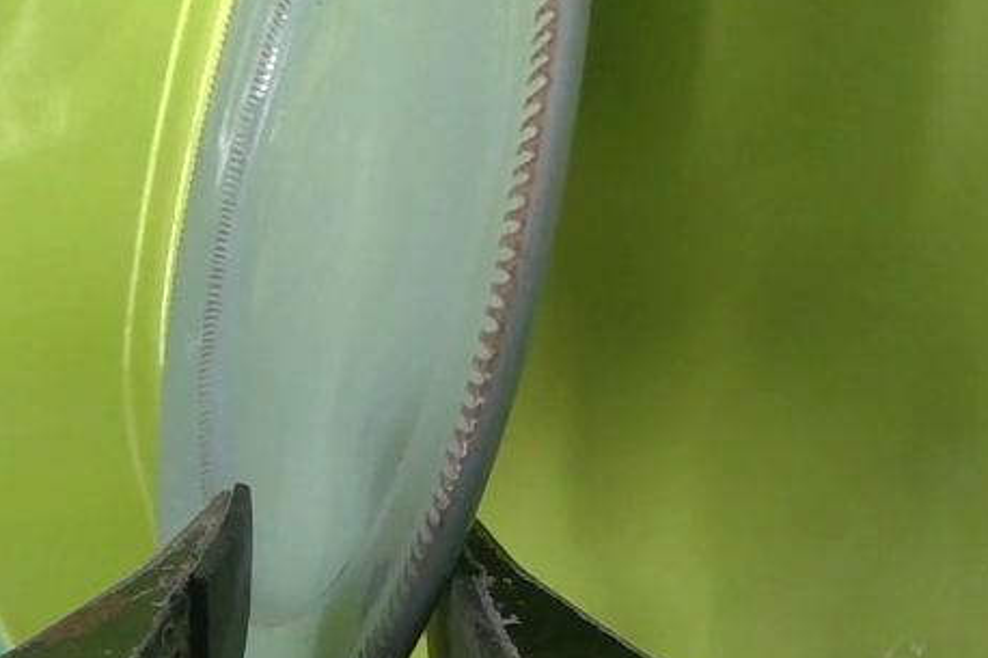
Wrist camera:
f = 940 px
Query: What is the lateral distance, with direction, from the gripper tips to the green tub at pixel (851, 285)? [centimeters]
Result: It comes to 8.7 centimeters to the right.
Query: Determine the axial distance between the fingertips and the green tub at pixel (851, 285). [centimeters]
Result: Approx. 3.3 centimeters.
